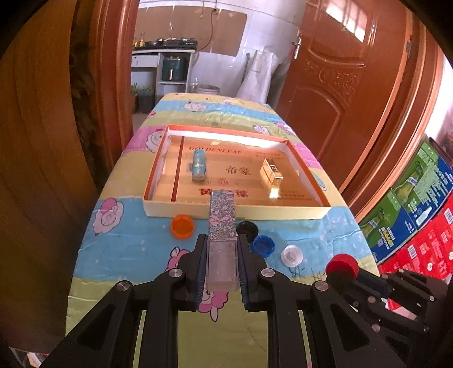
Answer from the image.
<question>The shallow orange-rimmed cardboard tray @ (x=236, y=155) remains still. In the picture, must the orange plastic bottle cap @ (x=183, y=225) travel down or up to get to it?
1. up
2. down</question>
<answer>1. up</answer>
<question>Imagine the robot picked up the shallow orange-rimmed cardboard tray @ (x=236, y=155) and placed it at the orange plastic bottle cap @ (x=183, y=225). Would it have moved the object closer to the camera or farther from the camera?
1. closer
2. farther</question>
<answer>1. closer</answer>
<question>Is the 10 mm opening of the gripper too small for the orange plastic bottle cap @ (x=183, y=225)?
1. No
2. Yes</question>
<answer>2. Yes</answer>
